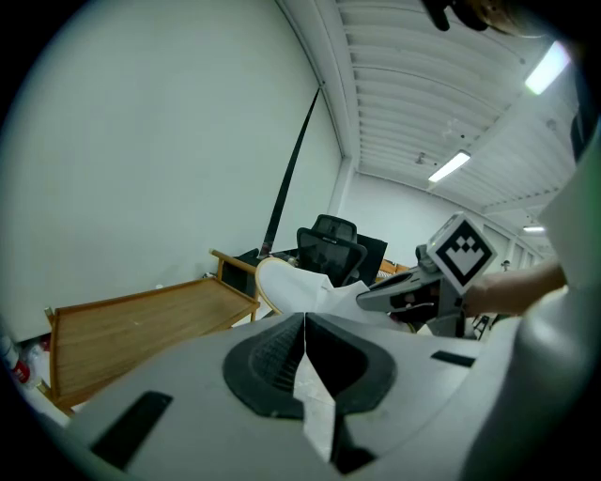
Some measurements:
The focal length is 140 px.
**Question:** hey which is further back, the surface at 283,191 or the surface at 312,287
**Answer:** the surface at 283,191

**Question:** hey which is further back, the surface at 215,284 or the surface at 348,145
**Answer:** the surface at 348,145

**Question:** hey which is further back, the surface at 326,199 or the surface at 262,148
**Answer:** the surface at 326,199

**Question:** Find the depth of the surface at 386,167. No need to be exact.
**Answer:** about 3.0 m

